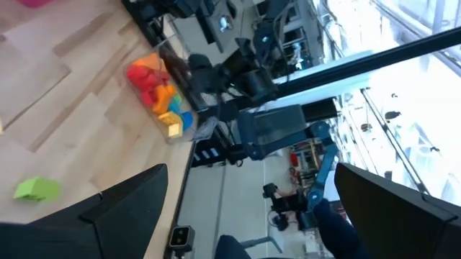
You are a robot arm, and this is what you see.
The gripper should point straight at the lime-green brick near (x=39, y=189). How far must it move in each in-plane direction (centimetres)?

25.0 left / 11.0 down

